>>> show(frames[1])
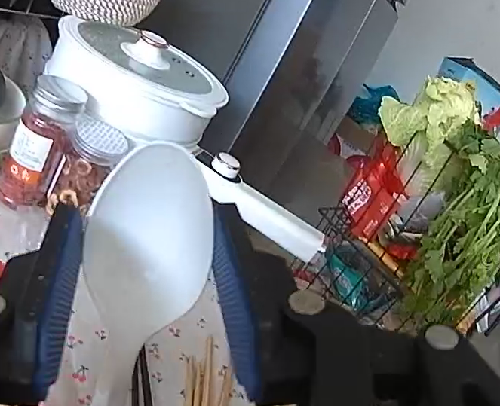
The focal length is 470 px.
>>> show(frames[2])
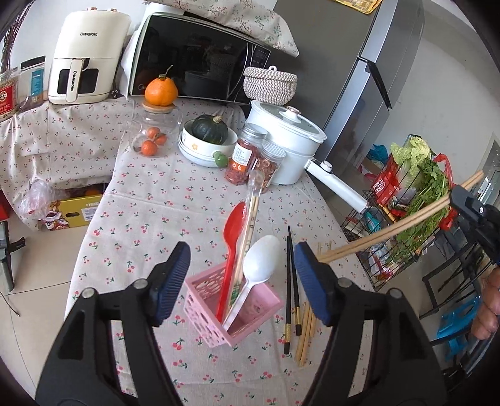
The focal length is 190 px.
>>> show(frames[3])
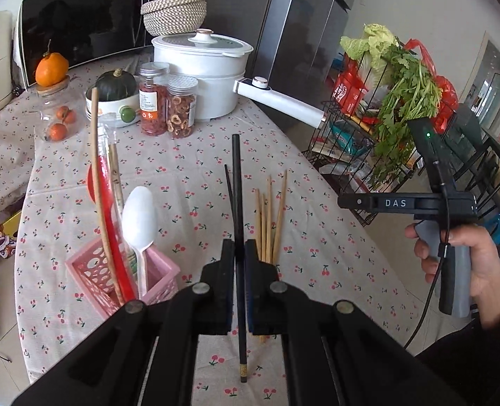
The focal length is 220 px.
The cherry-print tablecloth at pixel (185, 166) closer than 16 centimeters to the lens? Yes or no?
no
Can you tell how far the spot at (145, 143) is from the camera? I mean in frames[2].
Its depth is about 42 centimeters.
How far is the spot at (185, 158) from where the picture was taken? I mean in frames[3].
38 centimeters or so.
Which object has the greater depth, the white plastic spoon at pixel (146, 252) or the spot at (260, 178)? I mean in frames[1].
Looks like the spot at (260, 178).
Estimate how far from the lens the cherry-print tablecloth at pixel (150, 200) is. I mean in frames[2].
Maybe 34 centimeters.
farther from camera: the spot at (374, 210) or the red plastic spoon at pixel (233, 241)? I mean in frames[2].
It would be the spot at (374, 210).
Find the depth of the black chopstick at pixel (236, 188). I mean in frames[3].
14 centimeters, roughly.
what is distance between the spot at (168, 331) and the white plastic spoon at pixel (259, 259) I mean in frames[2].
Just about 16 centimeters.
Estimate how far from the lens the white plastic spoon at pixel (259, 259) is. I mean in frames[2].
About 18 centimeters from the camera.
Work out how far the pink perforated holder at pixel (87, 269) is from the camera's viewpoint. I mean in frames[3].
15 centimeters from the camera.
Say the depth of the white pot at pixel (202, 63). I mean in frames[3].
Estimated at 34 centimeters.
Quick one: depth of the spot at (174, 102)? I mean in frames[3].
Maybe 35 centimeters.
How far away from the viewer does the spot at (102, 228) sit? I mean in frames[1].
It's 14 centimeters away.
